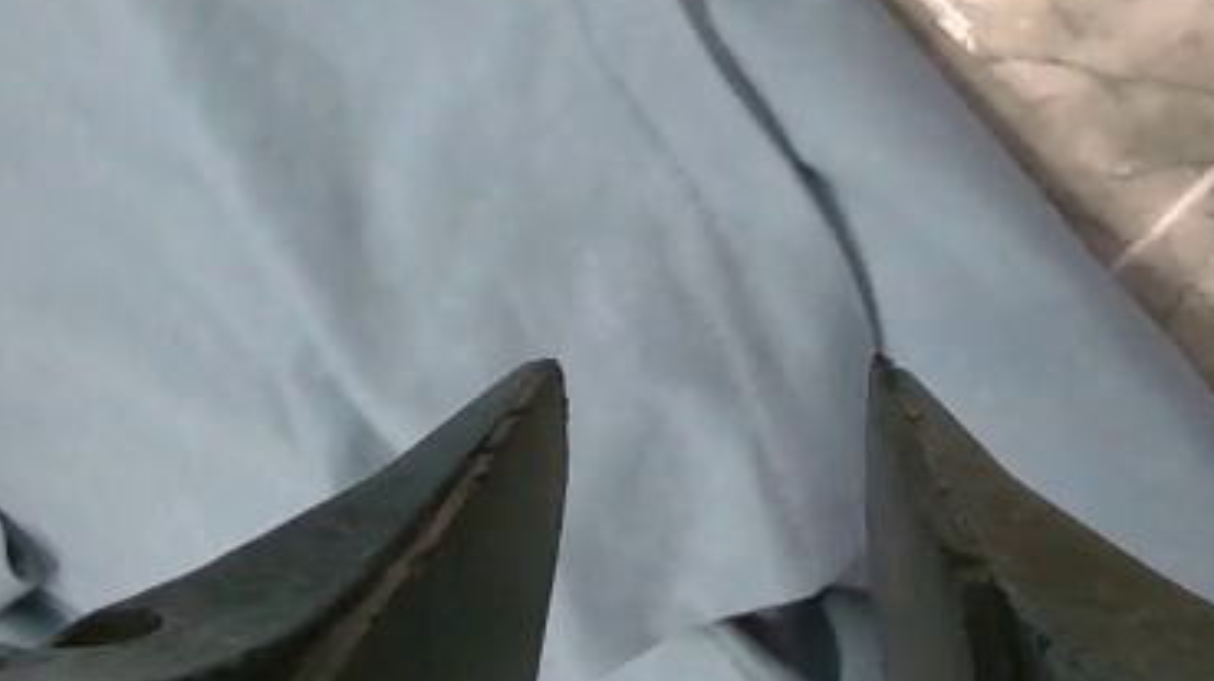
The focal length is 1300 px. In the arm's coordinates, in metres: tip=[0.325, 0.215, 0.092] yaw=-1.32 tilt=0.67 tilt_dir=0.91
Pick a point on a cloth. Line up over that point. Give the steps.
Cloth: pixel (238, 27)
Where the gripper would land: (928, 201)
Offset right in the image ≈ -0.138 m
Offset up in the image ≈ 0.019 m
Image right, in the arm's axes = (cos(yaw), sin(yaw)) = (cos(-1.32), sin(-1.32)) = (0.248, -0.969)
Image up, in the arm's axes = (-sin(yaw), cos(yaw)) = (0.969, 0.248)
Move = offset right × image right + offset up × image up = -0.138 × (0.248, -0.969) + 0.019 × (0.969, 0.248) = (-0.016, 0.138) m
Target = tip + move = (0.325, 0.215) + (-0.016, 0.138) = (0.309, 0.353) m
Distance to move = √((-0.016)² + 0.138²) = 0.139 m
Lined up before the move (within 0.02 m)? 0.139 ≥ 0.02, so no
